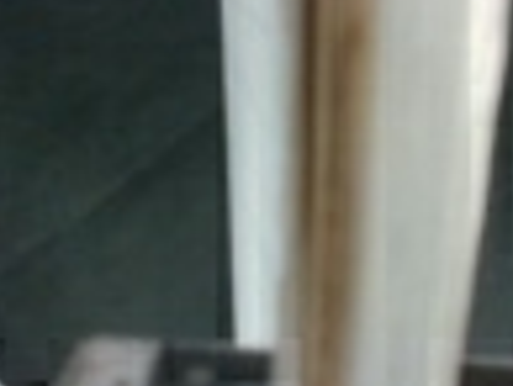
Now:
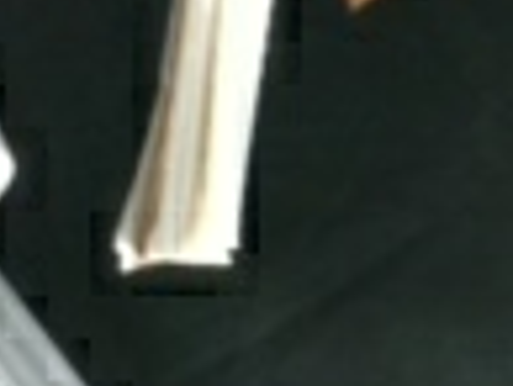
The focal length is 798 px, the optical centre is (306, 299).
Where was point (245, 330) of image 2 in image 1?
[66, 218]
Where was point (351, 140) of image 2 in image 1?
[144, 15]
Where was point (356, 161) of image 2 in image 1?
[153, 37]
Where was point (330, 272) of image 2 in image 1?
[143, 153]
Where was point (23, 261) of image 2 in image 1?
out of view
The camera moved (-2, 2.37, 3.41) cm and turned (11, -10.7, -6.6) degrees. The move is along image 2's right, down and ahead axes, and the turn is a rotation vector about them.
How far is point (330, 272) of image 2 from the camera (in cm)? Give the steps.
Match in image 1: (143, 153)
Lens distortion: small
With the camera's turn undone = (143, 153) rotated by (-11, 10.7, 6.6) degrees = (304, 301)
Shift in y = 301 - 272 = 29 px
Pixels from centre = 301 - 299 = 2 px
Depth = (focal length × move down - pixels from centre × move ahead) / shift = (798 × 2.37 - 2 × 3.41) / 29 = (1891.26 - 6.82) / 29 = 1884.44 / 29 = 65.0 cm
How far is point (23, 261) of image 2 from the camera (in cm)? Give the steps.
Match in image 1: out of view, so can't triangulate
Depth ≈ 73.6 cm
